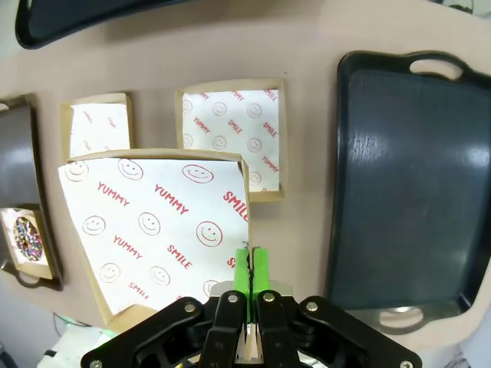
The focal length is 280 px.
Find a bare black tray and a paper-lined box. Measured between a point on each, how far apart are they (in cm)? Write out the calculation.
Bare black tray: at (411, 241), depth ≈ 35.1 cm
Paper-lined box: at (235, 116), depth ≈ 34.1 cm
Gap in the image plane ≈ 30.4 cm
Depth gap = 35.1 − 34.1 = 1.0 cm
Distance = √(gap in the image plane² + depth gap²) = √(30.4² + 1.0²) = 30.4 cm
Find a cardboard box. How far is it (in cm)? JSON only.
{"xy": [265, 83], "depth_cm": 32.7}
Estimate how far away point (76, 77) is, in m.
0.358
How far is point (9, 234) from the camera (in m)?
0.423
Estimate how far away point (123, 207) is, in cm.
16.3
